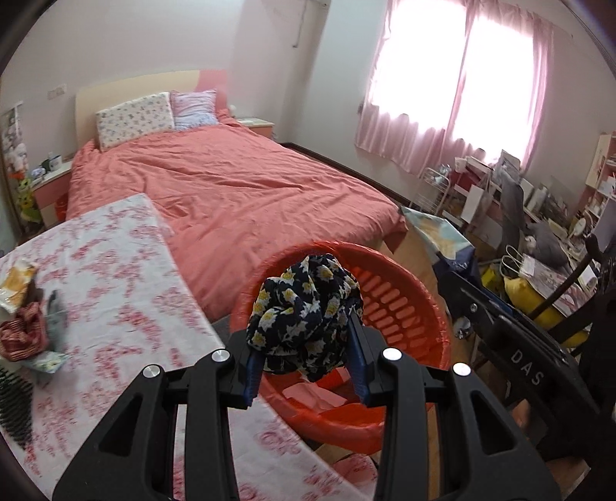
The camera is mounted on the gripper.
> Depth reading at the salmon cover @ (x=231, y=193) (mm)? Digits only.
930
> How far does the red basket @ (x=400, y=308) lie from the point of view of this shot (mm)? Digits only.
360
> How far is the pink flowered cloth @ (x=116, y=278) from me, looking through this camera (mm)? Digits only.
221
